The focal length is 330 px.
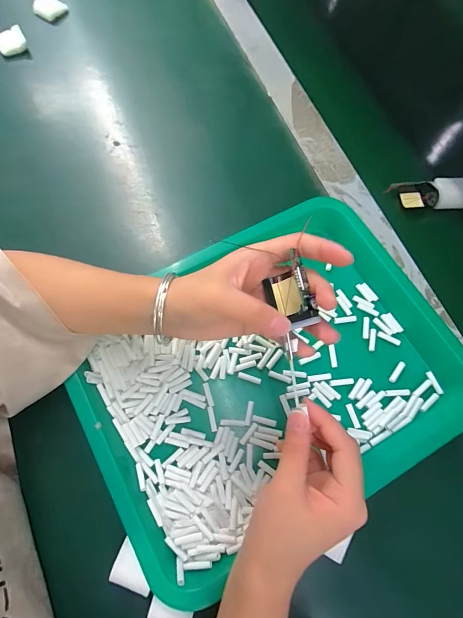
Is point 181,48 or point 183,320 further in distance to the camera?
point 181,48

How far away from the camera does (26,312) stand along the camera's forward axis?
0.26 metres

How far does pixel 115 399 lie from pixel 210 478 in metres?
0.11

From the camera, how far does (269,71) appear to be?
0.48m

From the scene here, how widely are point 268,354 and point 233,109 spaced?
0.32 meters

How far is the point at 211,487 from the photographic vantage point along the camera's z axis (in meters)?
0.27

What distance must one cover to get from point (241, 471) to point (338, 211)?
27.3 centimetres

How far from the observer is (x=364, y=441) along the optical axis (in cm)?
29.7

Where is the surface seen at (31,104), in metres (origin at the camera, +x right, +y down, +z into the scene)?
(-0.252, -0.255, 0.435)

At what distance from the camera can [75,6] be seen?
0.53m

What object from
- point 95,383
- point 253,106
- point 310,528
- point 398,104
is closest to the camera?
point 310,528

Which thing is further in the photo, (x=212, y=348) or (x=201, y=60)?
(x=201, y=60)

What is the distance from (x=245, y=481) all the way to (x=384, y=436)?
0.438 ft

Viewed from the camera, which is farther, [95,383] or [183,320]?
[95,383]

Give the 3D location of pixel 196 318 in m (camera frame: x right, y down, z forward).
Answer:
(-0.024, 0.008, 0.229)

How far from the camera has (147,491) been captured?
10.54 inches

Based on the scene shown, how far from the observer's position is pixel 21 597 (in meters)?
0.21

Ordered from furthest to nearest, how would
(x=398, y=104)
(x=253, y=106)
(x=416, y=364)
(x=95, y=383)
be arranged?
(x=398, y=104) > (x=253, y=106) > (x=416, y=364) > (x=95, y=383)

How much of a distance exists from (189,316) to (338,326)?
177 mm

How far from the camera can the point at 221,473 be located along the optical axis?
0.28 meters

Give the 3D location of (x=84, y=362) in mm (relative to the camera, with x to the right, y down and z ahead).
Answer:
(-132, 49, 296)

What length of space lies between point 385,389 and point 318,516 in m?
0.16

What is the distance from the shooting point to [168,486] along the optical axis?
0.28 meters
